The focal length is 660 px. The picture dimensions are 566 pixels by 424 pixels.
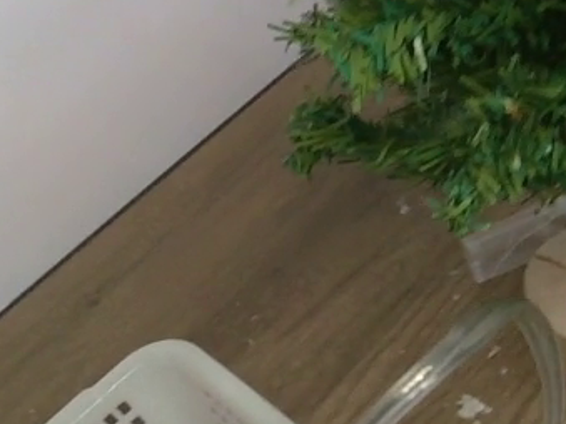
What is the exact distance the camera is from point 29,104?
2.159ft

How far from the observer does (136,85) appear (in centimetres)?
72.8

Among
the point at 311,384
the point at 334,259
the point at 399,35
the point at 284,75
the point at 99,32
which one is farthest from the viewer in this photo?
the point at 284,75

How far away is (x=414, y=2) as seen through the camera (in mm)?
224

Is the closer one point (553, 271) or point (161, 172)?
point (553, 271)

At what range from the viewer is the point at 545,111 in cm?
21.8

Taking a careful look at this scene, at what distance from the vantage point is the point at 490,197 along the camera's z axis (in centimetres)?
22.3

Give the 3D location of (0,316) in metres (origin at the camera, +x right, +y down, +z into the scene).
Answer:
(-0.313, 0.116, 0.697)

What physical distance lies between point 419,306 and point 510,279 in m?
0.063

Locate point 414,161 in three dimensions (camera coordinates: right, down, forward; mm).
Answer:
(56, -21, 289)

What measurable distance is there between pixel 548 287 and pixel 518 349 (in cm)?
5.6

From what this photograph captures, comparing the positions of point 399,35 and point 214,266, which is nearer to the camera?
point 399,35

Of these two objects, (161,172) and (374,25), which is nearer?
(374,25)

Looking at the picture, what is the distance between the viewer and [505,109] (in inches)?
8.55

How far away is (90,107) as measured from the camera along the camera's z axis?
2.302 feet

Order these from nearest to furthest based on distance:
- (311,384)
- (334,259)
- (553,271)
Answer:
(553,271)
(311,384)
(334,259)

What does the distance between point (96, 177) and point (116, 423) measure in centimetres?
40.6

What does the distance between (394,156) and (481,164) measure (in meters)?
0.069

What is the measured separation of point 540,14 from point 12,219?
1.945ft

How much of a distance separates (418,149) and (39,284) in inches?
20.27

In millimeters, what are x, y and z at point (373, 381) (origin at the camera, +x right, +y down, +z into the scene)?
(60, 114, 438)

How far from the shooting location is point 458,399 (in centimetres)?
40.5

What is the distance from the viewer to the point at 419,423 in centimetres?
40.3
